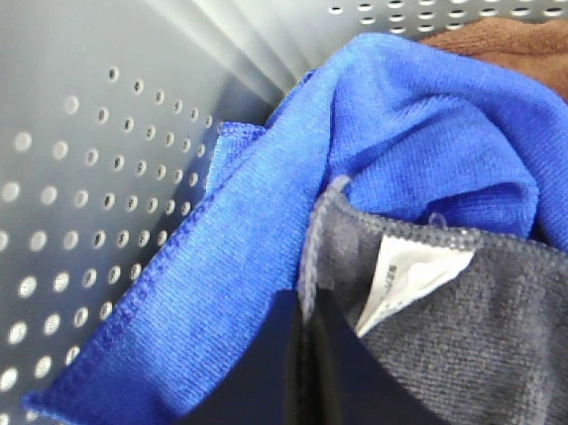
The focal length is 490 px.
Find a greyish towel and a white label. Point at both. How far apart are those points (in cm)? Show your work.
Greyish towel: at (482, 339), depth ≈ 12.4 cm
White label: at (407, 279), depth ≈ 12.9 cm
Difference in the image plane ≈ 2.2 cm
Depth difference = 12.9 - 12.4 = 0.5 cm
Distance = √(difference in the image plane² + depth difference²) = √(2.2² + 0.5²) = 2.3 cm
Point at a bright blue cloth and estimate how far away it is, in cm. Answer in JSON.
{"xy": [383, 150], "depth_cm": 14.5}
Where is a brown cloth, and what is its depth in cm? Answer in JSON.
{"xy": [561, 61], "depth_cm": 16.6}
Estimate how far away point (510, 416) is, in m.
0.116
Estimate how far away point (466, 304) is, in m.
0.128
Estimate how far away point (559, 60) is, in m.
0.166
